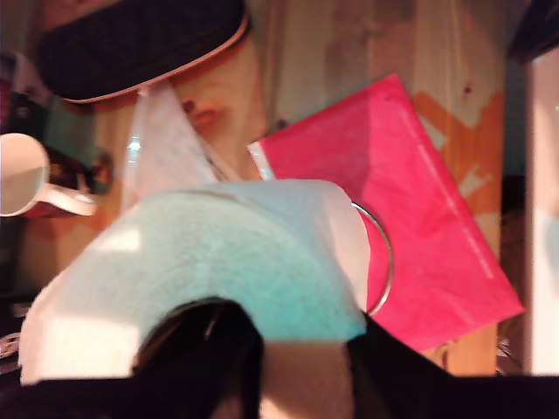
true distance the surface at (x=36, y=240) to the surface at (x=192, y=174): 20.4 centimetres
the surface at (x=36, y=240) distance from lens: 46.4 centimetres
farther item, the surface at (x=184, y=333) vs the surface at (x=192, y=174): The surface at (x=192, y=174)
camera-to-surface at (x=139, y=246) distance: 10.0 centimetres
